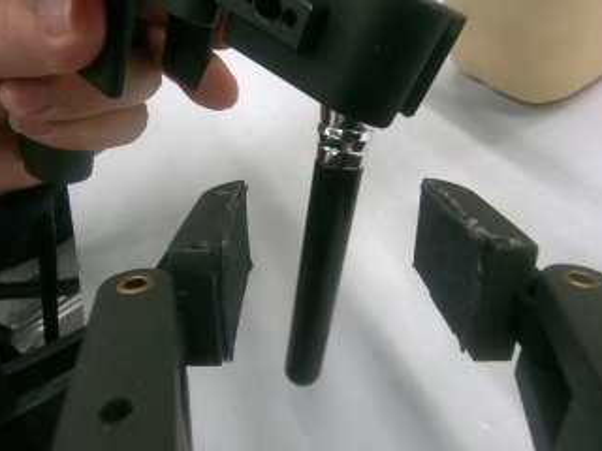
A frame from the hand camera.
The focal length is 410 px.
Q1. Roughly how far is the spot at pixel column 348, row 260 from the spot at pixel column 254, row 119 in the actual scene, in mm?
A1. 158 mm.

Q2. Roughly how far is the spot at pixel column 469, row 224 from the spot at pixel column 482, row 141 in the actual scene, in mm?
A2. 156 mm.

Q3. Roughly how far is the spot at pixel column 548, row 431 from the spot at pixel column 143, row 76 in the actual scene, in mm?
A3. 154 mm.

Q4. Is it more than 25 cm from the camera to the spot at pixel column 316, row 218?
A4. Nope.

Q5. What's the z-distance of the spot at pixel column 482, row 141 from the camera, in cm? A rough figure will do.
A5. 22 cm.

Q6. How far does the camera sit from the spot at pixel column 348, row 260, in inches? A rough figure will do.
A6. 8 in.

